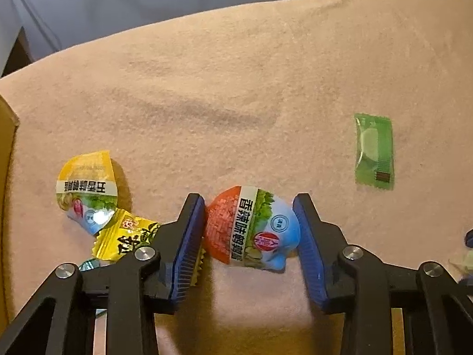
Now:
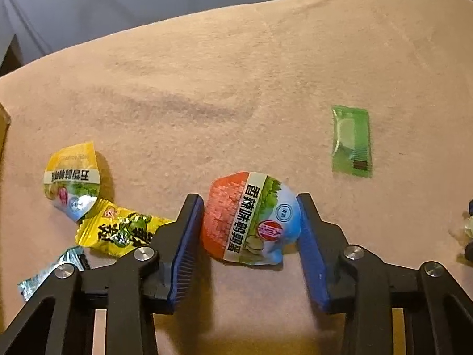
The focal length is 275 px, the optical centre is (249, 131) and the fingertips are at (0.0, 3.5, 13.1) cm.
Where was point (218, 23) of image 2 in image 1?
[236, 22]
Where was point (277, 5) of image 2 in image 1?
[295, 3]
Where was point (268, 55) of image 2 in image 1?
[290, 58]
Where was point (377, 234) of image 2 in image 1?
[396, 248]
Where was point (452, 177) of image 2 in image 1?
[468, 190]
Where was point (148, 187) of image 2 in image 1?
[167, 199]
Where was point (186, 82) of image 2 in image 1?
[204, 86]
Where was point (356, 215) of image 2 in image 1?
[378, 229]
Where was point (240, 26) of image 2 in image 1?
[259, 25]
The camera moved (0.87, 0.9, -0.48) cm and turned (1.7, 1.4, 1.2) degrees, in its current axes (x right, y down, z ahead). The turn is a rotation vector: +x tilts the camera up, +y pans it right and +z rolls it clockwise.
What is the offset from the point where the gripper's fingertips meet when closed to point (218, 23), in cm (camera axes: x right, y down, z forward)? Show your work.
In image 1: (236, 22)
Lens distortion: too large to triangulate
Depth: about 20.9 cm
Right of the camera: about -2.5 cm
Down from the camera: about -8.7 cm
From the fingertips = (right, down, depth) - fingertips = (-2.5, -8.7, 20.9) - (0.0, 3.5, 13.1) = (-2.5, -12.2, 7.8) cm
Is that point where the fingertips would close? no
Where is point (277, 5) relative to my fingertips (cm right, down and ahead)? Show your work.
In image 1: (295, 3)
Lens distortion: too large to triangulate
Depth: about 23.0 cm
Right of the camera: about 2.5 cm
Down from the camera: about -11.5 cm
From the fingertips = (right, down, depth) - fingertips = (2.5, -11.5, 23.0) - (0.0, 3.5, 13.1) = (2.5, -15.0, 9.9) cm
Is that point where the fingertips would close? no
